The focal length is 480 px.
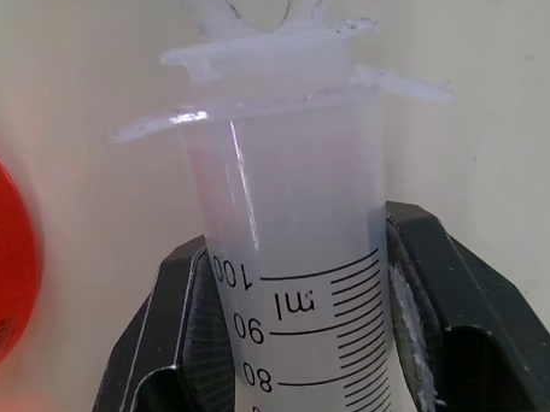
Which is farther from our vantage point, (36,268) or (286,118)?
(36,268)

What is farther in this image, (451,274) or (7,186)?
(7,186)

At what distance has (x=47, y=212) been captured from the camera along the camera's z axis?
114 millimetres

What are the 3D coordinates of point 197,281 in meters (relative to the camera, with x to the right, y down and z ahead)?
(-0.012, 0.012, 0.076)

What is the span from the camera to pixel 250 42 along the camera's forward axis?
69 millimetres

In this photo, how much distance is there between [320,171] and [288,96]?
1.2 cm

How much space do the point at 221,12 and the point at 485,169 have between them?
64 mm

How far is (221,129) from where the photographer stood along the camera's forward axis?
0.232ft

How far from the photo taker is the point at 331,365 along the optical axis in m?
0.08

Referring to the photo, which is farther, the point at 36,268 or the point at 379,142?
the point at 36,268

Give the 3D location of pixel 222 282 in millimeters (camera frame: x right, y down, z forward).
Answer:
(-9, 13, 80)

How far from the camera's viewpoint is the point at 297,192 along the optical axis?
72 mm

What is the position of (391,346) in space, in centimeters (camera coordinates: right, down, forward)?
(2.1, 2.5, 8.5)

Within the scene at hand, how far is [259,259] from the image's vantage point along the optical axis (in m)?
0.07

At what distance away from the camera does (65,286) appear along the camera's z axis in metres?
0.12

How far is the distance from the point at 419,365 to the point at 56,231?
3.49 inches

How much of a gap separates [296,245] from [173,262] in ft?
0.07

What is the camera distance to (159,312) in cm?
6.9

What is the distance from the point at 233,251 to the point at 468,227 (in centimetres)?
5.7

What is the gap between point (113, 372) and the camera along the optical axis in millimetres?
63
